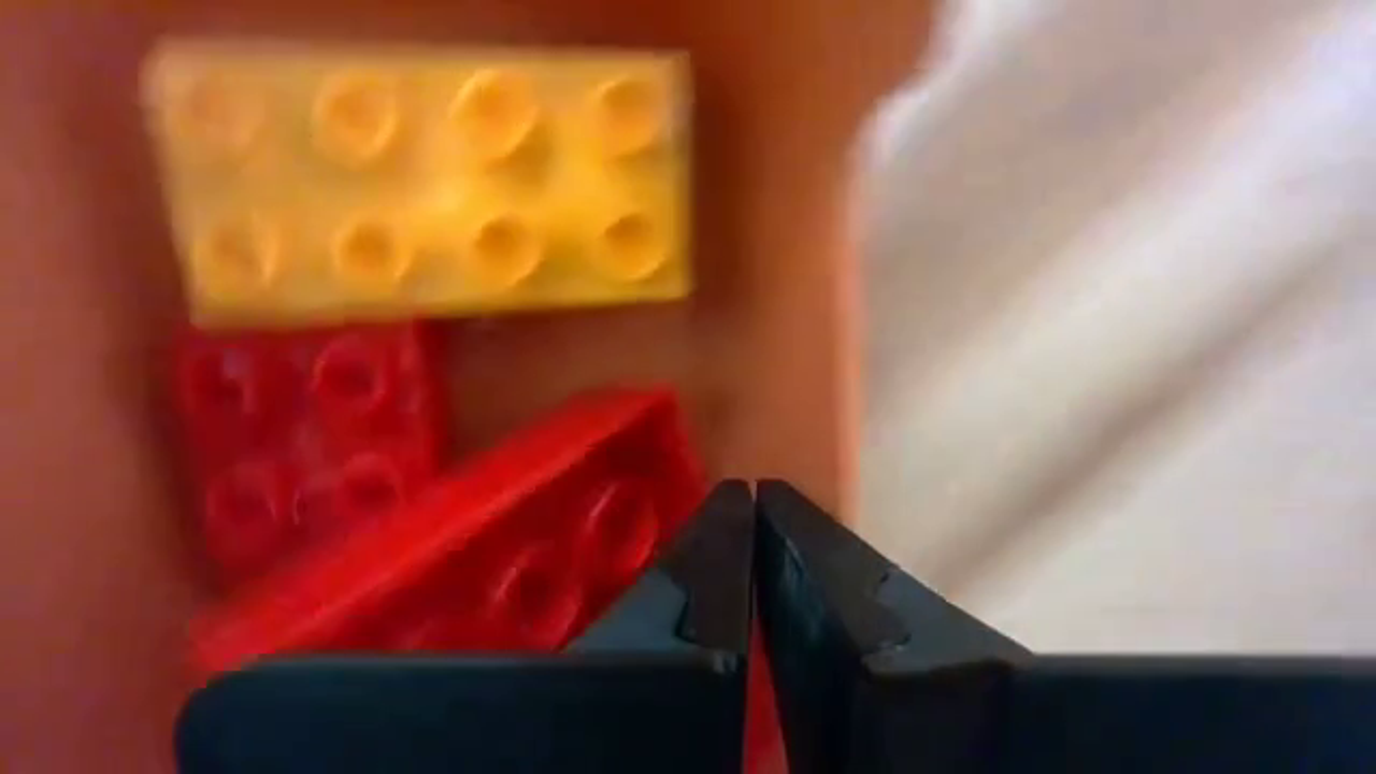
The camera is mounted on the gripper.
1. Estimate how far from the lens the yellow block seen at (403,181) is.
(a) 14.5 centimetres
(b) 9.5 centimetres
b
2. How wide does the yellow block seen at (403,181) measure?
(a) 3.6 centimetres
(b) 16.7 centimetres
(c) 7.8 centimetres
a
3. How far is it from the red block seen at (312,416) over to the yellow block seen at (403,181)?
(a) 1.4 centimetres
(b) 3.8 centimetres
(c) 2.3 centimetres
b
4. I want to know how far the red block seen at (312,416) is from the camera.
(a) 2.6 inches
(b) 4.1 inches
b
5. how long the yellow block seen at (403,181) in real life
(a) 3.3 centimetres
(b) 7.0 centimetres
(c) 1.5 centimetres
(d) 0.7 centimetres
b
